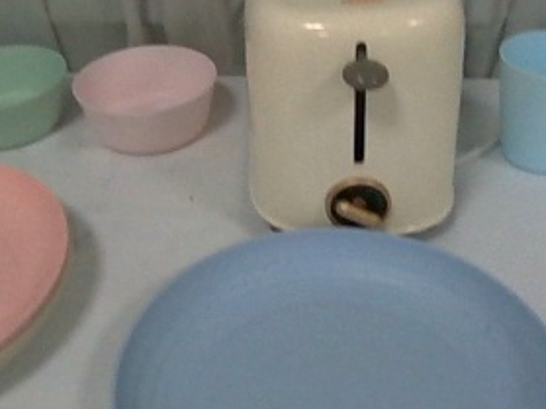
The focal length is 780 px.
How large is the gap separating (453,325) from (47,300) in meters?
0.23

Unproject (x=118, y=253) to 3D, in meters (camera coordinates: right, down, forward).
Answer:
(-0.106, 0.033, 0.526)

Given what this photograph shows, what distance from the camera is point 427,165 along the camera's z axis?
0.49 meters

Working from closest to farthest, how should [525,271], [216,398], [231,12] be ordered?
[216,398] < [525,271] < [231,12]

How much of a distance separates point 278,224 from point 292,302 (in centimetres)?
6.5

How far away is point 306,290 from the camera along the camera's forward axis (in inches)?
18.83

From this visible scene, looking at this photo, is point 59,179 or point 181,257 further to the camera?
point 59,179

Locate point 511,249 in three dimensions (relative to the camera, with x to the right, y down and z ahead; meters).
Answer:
(0.152, 0.028, 0.524)

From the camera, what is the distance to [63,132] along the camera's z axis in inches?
25.69

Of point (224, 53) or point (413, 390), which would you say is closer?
point (413, 390)

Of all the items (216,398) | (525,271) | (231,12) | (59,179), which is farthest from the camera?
(231,12)

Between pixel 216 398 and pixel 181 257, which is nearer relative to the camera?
pixel 216 398

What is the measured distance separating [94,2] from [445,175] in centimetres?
35.8

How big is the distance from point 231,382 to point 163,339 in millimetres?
45

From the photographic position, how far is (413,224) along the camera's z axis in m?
0.51

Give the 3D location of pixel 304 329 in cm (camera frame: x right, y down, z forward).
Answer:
(1.7, 7.1, 45.5)

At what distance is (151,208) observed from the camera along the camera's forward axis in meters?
0.56

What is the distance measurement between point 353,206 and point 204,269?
9.9 cm

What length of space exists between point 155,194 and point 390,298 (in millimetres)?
198

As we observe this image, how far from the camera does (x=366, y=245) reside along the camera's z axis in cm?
48.8

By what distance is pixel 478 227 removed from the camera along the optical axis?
540mm

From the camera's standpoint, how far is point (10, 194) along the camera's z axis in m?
0.54

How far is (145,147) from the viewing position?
2.020 feet
